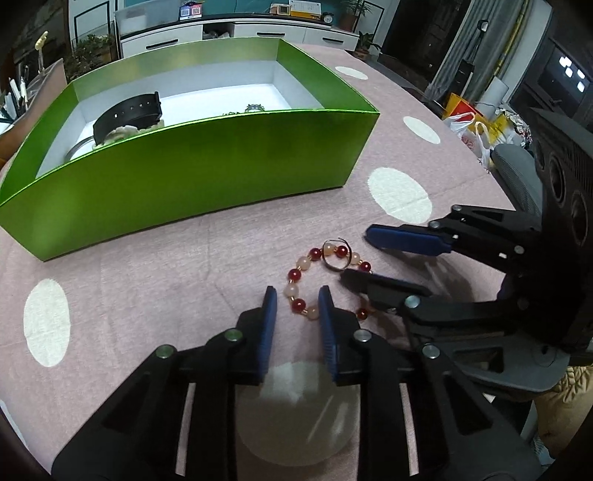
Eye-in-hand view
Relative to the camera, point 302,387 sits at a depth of 11 cm.
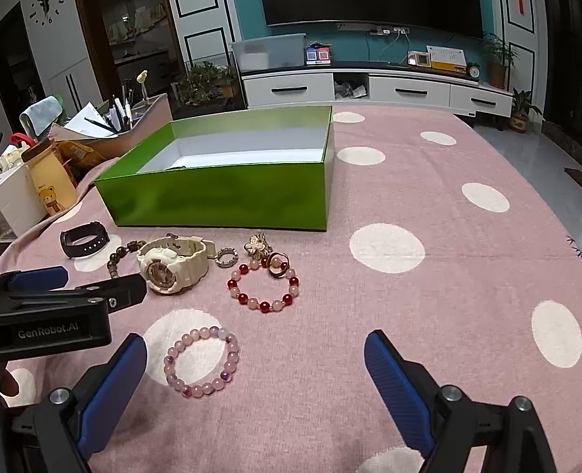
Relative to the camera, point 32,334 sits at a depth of 7 cm.
